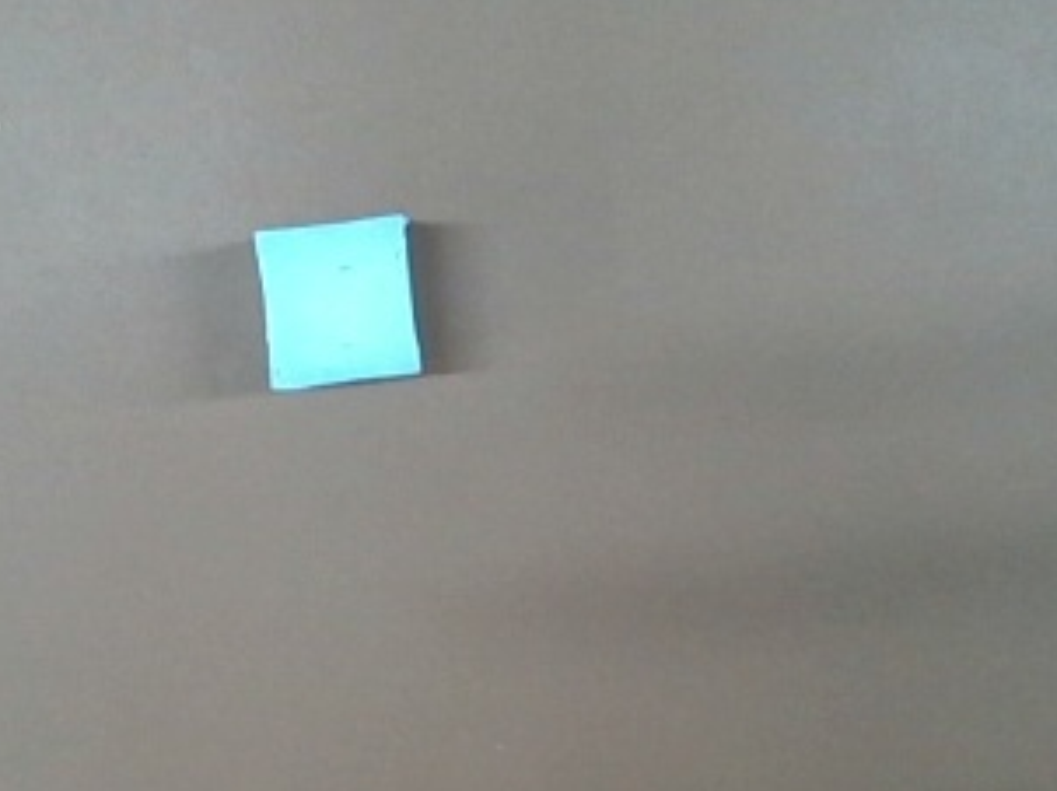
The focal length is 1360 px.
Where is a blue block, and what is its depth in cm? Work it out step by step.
Pixel: (337, 281)
Edges: (330, 225), (347, 378)
Apparent size = √((347 − 330)² + (378 − 225)²) = 154 px
True size ≈ 5.9 cm
Distance from the camera = focal length × true size ÷ apparent size = 1360 × 5.9 ÷ 154 = 52.1 cm
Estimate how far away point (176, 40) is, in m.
0.556
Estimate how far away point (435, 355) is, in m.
0.583
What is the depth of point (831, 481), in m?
0.591
